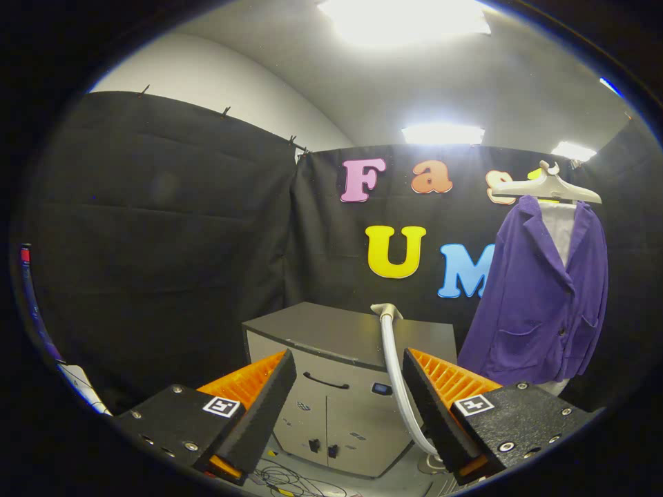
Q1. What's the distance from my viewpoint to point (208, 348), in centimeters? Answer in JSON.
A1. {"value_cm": 77}

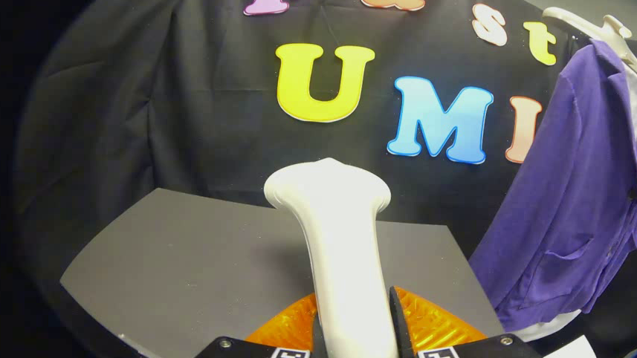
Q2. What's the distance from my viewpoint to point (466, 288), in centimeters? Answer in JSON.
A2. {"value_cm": 22}

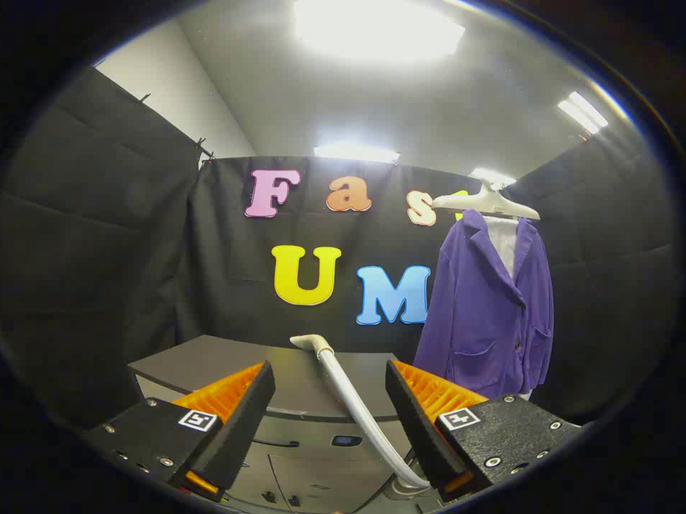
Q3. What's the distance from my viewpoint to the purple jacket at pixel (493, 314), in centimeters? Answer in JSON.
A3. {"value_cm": 45}

